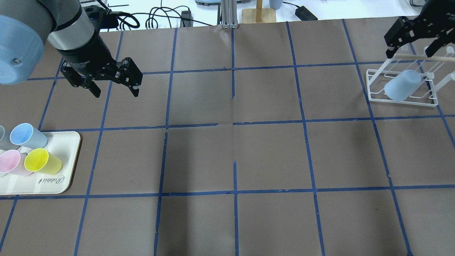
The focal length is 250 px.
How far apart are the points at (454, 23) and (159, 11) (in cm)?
115.1
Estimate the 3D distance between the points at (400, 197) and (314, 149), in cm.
28.4
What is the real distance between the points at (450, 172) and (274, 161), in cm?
54.2
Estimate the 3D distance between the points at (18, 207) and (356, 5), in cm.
159.3
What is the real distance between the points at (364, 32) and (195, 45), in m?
0.702
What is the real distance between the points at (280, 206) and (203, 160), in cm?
28.6
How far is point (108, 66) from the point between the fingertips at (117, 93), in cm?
10.6
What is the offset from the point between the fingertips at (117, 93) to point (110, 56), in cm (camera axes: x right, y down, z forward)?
3.1, -5.7, -10.3
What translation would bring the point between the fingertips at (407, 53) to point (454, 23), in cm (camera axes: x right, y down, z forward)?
-0.3, -1.9, -12.5
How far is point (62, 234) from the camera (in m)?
0.762
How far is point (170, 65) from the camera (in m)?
1.004
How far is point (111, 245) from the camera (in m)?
0.742
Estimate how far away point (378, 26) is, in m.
1.033
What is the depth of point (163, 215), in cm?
76.7
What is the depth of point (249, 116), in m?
0.895
